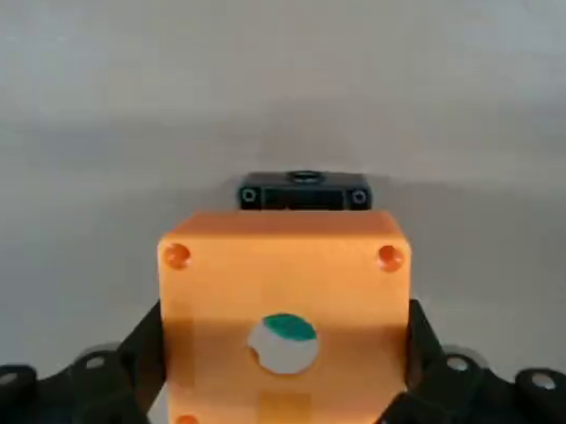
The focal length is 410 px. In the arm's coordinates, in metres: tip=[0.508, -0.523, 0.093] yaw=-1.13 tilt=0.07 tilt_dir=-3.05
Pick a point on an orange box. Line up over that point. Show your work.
Orange box: at (334, 269)
Spot straight below the gripper: (291, 308)
Error right in the picture ≈ 0.016 m
Error up in the picture ≈ 0.029 m
Picture right, in the arm's axes = (cos(yaw), sin(yaw)) = (cos(-1.13), sin(-1.13)) = (0.427, -0.904)
Picture up, in the arm's axes = (-sin(yaw), cos(yaw)) = (0.904, 0.427)
Move = error right · picture right + error up · picture up = 0.016 · (0.427, -0.904) + 0.029 · (0.904, 0.427) = (0.033, -0.002) m
Target = tip + move = (0.508, -0.523) + (0.033, -0.002) = (0.541, -0.525) m
Distance to move = √(0.033² + (-0.002)²) = 0.033 m
Lined up before the move (within 0.02 m)? 0.033 ≥ 0.02, so no
